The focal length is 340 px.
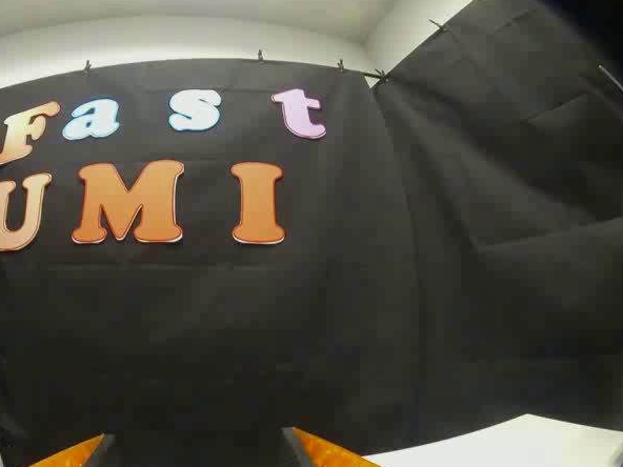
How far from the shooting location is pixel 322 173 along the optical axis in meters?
1.311

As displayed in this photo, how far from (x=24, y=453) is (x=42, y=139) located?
161.1 centimetres

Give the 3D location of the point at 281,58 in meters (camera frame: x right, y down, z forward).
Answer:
(-0.061, -1.014, 1.526)

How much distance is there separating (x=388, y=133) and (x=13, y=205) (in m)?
1.613

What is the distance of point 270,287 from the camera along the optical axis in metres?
1.136

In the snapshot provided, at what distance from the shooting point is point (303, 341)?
3.627ft

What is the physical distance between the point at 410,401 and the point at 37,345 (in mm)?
1426

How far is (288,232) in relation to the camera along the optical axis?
1.209 metres

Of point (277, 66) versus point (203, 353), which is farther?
point (277, 66)

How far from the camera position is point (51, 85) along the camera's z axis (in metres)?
1.260

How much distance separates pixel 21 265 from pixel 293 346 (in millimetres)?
1089

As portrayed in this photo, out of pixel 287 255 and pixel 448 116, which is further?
pixel 448 116

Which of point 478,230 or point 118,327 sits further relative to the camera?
point 478,230

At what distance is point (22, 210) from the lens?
1.031 metres

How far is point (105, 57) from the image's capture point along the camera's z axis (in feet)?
4.523

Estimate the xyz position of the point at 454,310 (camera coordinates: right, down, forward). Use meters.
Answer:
(0.529, 0.277, 1.145)

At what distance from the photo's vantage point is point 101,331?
96.0cm
